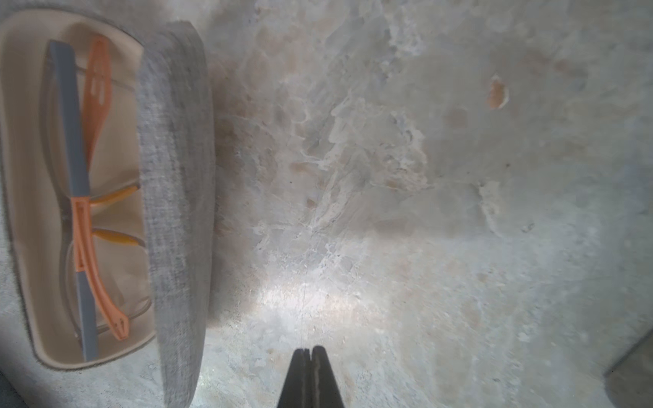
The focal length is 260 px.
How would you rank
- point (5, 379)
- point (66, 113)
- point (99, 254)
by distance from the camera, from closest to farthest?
point (66, 113) < point (99, 254) < point (5, 379)

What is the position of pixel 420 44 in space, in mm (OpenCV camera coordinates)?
(38, -60, 108)

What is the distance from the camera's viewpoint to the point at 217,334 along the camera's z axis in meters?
0.16

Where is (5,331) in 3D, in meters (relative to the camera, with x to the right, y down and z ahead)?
(-0.289, 0.107, 0.209)

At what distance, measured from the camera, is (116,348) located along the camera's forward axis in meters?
0.14

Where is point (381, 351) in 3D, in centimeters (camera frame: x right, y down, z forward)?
(3.0, 7.8, 14.7)

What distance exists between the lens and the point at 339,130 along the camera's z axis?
0.398ft

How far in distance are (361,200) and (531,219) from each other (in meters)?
0.07

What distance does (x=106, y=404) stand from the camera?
20.8 cm

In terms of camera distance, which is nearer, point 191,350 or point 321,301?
point 191,350

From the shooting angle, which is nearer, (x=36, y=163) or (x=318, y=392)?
(x=318, y=392)

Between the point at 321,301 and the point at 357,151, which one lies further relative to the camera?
the point at 321,301

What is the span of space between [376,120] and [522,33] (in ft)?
0.19

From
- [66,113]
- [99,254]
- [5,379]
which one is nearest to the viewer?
[66,113]

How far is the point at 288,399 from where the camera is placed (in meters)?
0.07

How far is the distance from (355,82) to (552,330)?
0.14 meters

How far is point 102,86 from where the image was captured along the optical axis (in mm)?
105

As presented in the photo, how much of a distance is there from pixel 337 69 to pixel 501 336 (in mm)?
144

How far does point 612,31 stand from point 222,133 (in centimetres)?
16.0

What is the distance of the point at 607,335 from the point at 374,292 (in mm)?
104

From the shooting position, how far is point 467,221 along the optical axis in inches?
4.82

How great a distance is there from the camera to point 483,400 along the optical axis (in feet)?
0.47

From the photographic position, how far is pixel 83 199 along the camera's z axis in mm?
103
